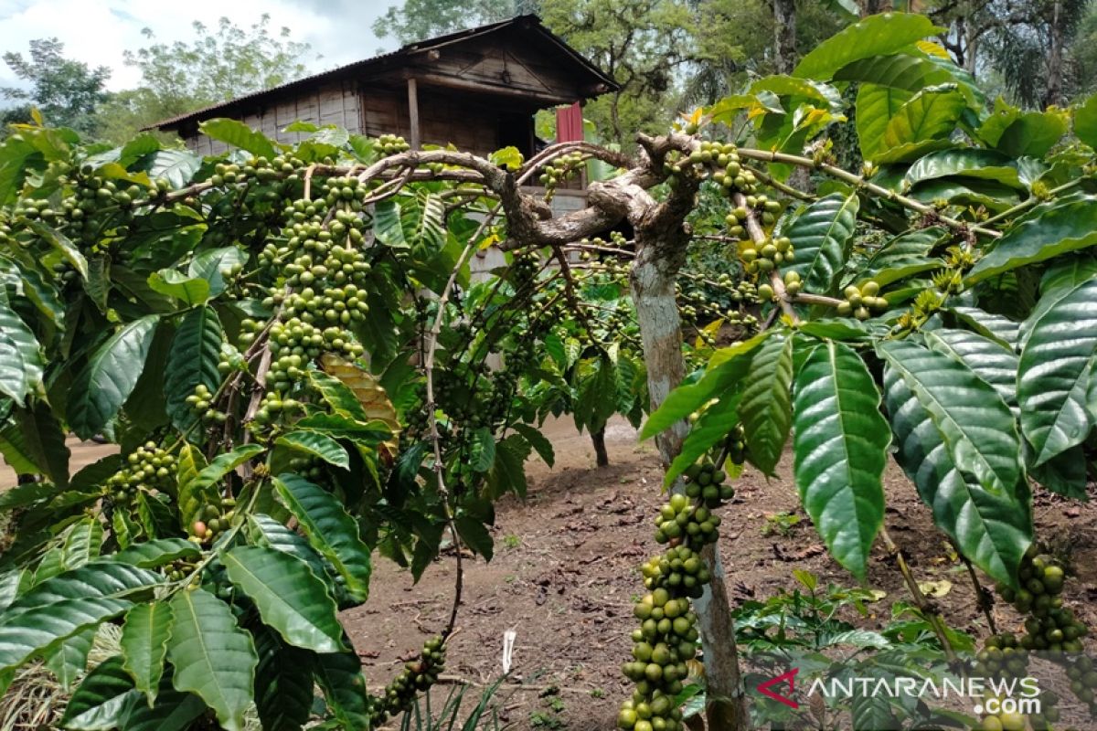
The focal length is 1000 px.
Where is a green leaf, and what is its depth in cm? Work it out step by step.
Position in the image: (839, 451)
Edges: (828, 342), (859, 577)
Size in the image = √((859 - 828)² + (577 - 342)²) = 237 px
True size ≈ 19.6 cm
Distance = focal length · true size / size in the image = 1000 · 19.6 / 237 = 82.7 cm
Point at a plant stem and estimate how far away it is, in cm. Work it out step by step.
Position in the image: (868, 186)
Edges: (740, 147), (999, 237)
Size in the image = √((999 - 740)² + (237 - 147)²) = 274 px
True size ≈ 32.0 cm
Distance = focal length · true size / size in the image = 1000 · 32.0 / 274 = 116.8 cm
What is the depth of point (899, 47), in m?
1.295
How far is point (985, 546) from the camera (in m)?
0.813
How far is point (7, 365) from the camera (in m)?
1.102
